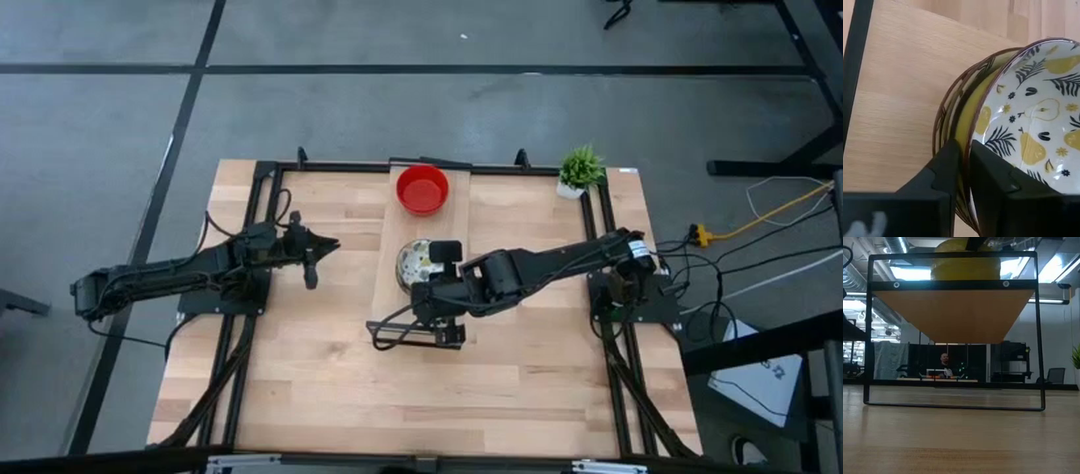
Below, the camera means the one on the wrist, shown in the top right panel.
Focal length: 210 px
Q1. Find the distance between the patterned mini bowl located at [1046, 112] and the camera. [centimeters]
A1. It's 15.6 cm away.

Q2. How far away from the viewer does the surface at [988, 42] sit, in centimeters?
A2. It's roughly 23.3 cm from the lens.

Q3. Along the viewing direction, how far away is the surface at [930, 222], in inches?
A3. The surface at [930, 222] sits about 1.4 in away.

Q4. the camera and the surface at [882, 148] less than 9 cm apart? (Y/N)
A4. N

